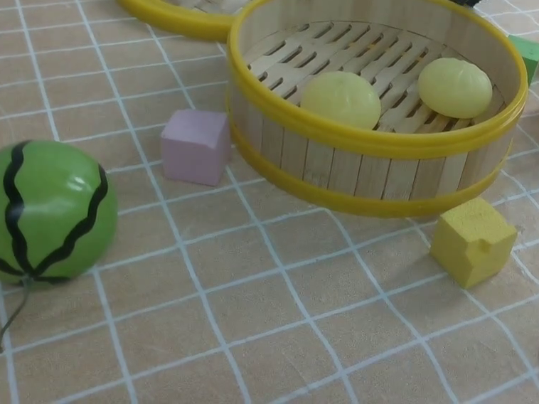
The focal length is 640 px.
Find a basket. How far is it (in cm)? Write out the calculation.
Position in the image: (402, 170)
Opposite edges: (228, 80), (519, 117)
Apparent size = √((519 - 228)² + (117 - 80)²) = 293 px
Real size ≈ 20.1 cm
Distance = focal length · real size / apparent size = 640 · 20.1 / 293 = 43.9 cm
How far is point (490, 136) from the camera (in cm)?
42.4
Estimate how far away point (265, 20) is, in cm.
52.1
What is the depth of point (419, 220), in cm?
44.1
